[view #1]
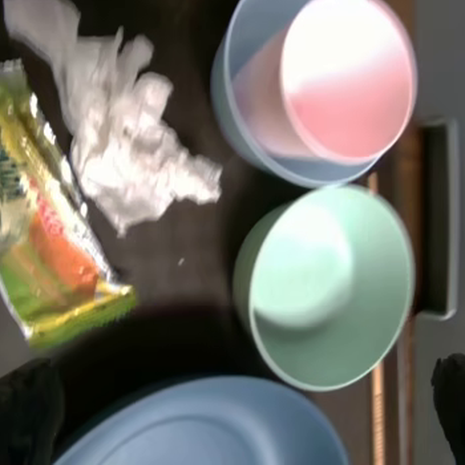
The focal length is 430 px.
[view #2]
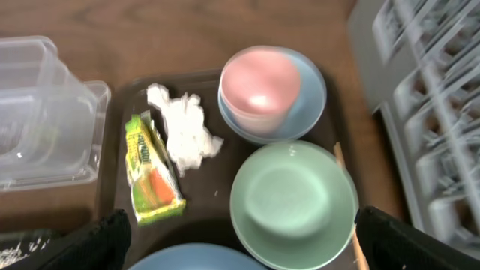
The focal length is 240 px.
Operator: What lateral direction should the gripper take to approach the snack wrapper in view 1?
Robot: left
